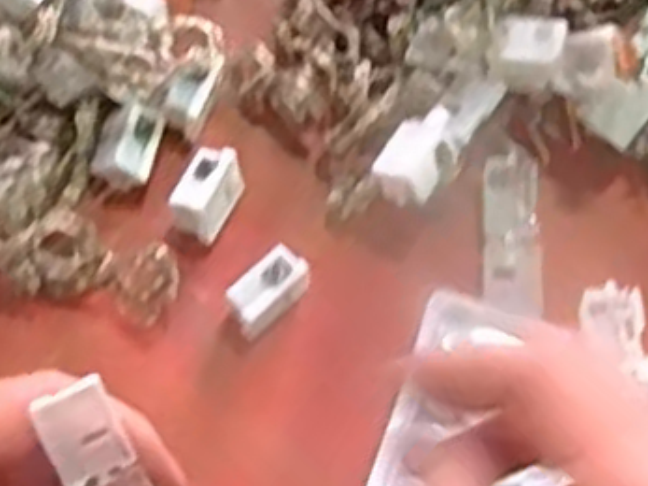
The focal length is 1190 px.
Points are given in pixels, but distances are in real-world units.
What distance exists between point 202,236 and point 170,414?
0.058 metres

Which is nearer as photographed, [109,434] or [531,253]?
[109,434]

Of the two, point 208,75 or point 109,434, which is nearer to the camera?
point 109,434

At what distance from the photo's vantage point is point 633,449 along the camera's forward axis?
239 millimetres

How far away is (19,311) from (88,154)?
0.187ft

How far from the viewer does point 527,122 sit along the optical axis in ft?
1.331

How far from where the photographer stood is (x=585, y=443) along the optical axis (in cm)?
24.1

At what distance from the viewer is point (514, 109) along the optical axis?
16.07 inches

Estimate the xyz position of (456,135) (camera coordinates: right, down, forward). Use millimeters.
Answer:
(44, -35, 390)

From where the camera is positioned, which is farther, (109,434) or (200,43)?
(200,43)

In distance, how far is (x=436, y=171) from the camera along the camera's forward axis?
383 mm

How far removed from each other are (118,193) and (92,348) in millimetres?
53

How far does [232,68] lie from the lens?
42.0 centimetres

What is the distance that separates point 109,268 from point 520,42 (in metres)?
0.154

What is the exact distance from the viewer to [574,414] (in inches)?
9.61

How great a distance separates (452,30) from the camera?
390 mm

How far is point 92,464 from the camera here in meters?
0.316

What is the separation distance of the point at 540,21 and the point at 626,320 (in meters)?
0.101

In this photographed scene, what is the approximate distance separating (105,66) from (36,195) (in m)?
0.048

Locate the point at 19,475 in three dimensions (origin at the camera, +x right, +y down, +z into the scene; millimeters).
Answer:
(-81, 62, 324)

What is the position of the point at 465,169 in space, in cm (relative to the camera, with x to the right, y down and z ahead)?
(4.8, -2.5, 40.5)
